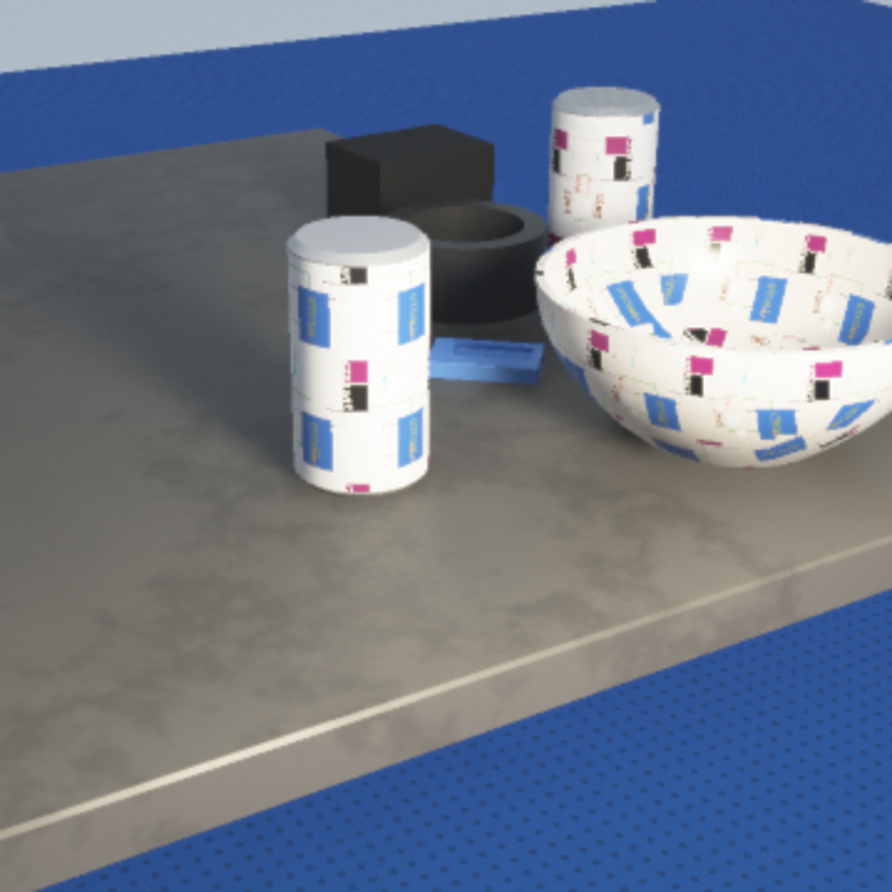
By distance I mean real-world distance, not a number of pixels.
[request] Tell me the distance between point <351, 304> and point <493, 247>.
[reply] 10 inches
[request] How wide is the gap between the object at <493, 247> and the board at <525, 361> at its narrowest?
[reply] 2 inches
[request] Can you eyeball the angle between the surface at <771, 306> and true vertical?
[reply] 35°
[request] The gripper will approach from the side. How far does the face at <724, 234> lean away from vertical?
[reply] 8°
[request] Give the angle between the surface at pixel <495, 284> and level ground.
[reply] 90°
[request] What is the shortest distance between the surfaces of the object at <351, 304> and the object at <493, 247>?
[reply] 7 inches
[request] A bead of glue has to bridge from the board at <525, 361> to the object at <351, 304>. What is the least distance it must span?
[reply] 4 inches
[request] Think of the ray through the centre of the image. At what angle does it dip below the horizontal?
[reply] 25°
